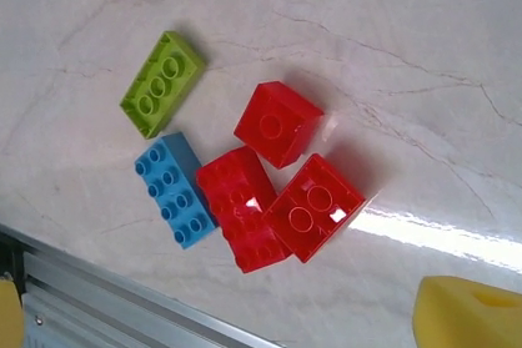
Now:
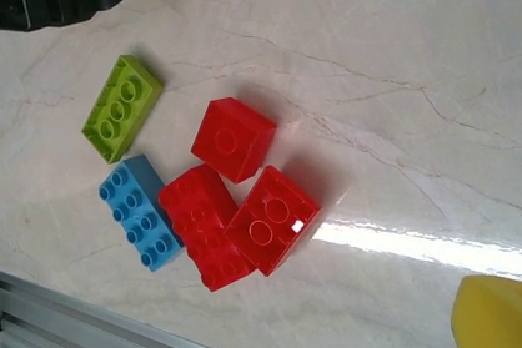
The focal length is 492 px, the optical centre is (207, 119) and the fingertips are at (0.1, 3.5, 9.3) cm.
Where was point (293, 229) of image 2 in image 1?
[332, 218]
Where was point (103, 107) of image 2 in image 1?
[142, 82]
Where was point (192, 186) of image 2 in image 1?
[232, 168]
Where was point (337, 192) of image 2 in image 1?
[382, 185]
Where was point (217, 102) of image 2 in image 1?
[265, 86]
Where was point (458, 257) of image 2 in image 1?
[504, 258]
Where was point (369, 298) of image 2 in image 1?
[404, 291]
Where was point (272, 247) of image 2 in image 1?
[311, 235]
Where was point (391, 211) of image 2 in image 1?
[437, 207]
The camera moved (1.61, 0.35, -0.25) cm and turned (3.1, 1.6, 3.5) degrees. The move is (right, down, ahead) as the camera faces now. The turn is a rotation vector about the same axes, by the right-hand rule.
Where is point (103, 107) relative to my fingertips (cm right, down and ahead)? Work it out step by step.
Match in image 1: (142, 82)
Lens distortion: small
Without the rotation = (142, 82) rotated by (-3.1, -1.6, -3.5) degrees = (127, 113)
Parallax in x = 127 - 103 = 24 px
Pixels from centre = 127 - 207 = -80 px
Depth = (focal length * move right - pixels from centre * move ahead) / parallax = (492 * 1.61 - (-80) * (-0.25)) / 24 = (792.12 - 20) / 24 = 772.12 / 24 = 32.2 cm
Right of the camera = (x - centre x) * depth / focal length = (103 - 207) * 32.2 / 492 = -6.8 cm
Down from the camera = (y - centre y) * depth / focal length = (107 - 119) * 32.2 / 492 = -0.8 cm
Offset = (right, down, depth) - fingertips = (-6.8, -0.8, 32.2) - (0.1, 3.5, 9.3) = (-6.9, -4.3, 22.9) cm
Is that point where the fingertips would close? no
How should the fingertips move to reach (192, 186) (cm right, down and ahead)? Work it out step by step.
Match in image 1: (232, 168)
Lens distortion: small
Without the rotation = (232, 168) rotated by (-3.1, -1.6, -3.5) degrees = (222, 194)
Parallax in x = 222 - 192 = 30 px
Pixels from centre = 222 - 207 = 15 px
Depth = (focal length * move right - pixels from centre * move ahead) / parallax = (492 * 1.61 - 15 * (-0.25)) / 30 = (792.12 - (-3.75)) / 30 = 795.87 / 30 = 26.5 cm
Right of the camera = (x - centre x) * depth / focal length = (192 - 207) * 26.5 / 492 = -0.8 cm
Down from the camera = (y - centre y) * depth / focal length = (186 - 119) * 26.5 / 492 = 3.6 cm
Offset = (right, down, depth) - fingertips = (-0.8, 3.6, 26.5) - (0.1, 3.5, 9.3) = (-0.9, 0.1, 17.2) cm
Is that point where the fingertips would close? no
